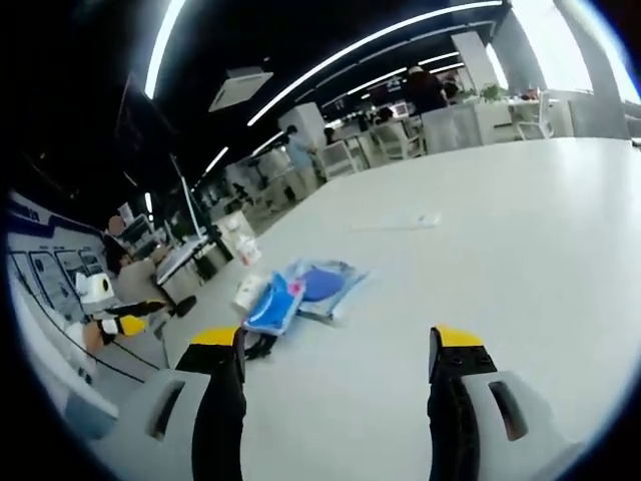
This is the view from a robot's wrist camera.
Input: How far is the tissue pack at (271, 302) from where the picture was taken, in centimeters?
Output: roughly 35 centimeters
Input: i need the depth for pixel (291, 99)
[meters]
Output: roughly 4.99 meters
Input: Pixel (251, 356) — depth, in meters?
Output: roughly 0.29 meters
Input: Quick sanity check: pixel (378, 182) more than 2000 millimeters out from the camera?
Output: no
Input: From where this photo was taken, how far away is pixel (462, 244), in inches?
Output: roughly 13 inches
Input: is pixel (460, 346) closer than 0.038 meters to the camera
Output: no
